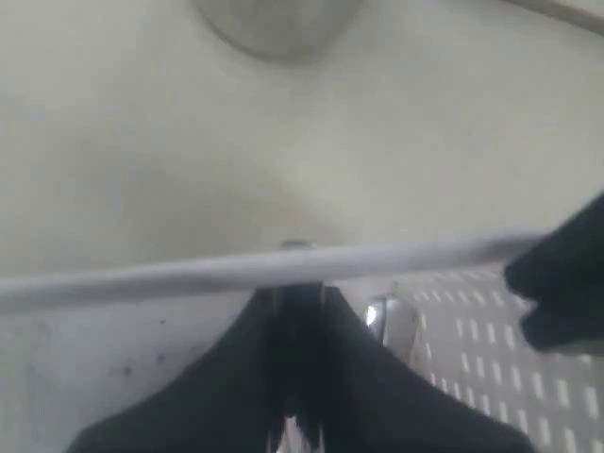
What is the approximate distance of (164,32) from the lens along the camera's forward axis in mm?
171

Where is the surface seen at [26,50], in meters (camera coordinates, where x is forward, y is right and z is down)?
(0.161, -0.094, -0.053)

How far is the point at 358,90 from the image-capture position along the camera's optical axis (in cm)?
18.2

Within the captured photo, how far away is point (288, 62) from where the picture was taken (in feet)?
0.584

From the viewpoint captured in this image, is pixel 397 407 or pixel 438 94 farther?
pixel 438 94

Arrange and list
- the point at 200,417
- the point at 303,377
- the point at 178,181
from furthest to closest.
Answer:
1. the point at 178,181
2. the point at 303,377
3. the point at 200,417

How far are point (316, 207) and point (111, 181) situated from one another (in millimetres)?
72

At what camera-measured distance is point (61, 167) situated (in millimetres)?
158

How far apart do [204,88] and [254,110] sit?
0.78 inches

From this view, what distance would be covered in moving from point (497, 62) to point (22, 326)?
200 mm

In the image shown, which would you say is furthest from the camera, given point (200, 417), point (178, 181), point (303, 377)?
point (178, 181)

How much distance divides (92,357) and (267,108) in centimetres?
10.2

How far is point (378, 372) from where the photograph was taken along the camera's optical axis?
7.6 cm

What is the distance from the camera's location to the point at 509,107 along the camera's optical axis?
0.194 m

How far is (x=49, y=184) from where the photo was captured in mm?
156

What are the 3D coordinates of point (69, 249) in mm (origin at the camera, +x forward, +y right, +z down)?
(154, -76, 14)

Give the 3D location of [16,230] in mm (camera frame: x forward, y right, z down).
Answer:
(152, -92, 8)

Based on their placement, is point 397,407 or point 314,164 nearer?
point 397,407

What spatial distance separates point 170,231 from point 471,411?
0.120 metres

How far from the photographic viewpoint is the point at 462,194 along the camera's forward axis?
18.5cm

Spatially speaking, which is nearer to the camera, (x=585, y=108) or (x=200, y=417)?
(x=200, y=417)

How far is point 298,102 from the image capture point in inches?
6.96

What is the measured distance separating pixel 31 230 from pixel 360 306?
4.41 inches
